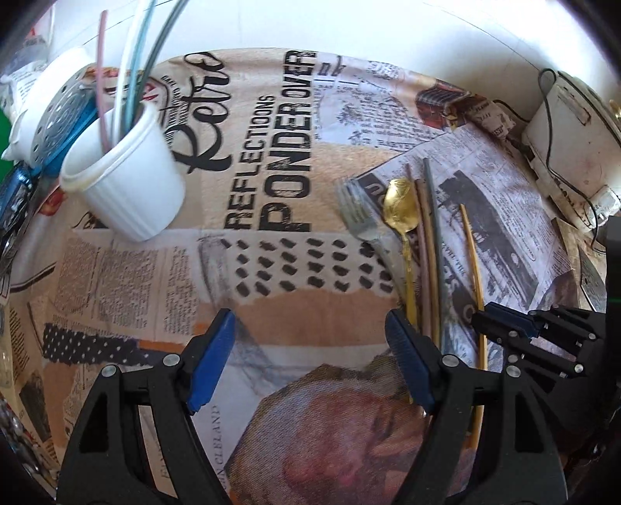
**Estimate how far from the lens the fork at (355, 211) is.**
198mm.

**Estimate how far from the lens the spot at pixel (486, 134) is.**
295mm.

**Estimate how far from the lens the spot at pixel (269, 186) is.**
203mm.

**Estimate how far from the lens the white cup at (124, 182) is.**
115mm.

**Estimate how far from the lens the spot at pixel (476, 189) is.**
225mm.

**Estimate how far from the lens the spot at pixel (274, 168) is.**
213mm.

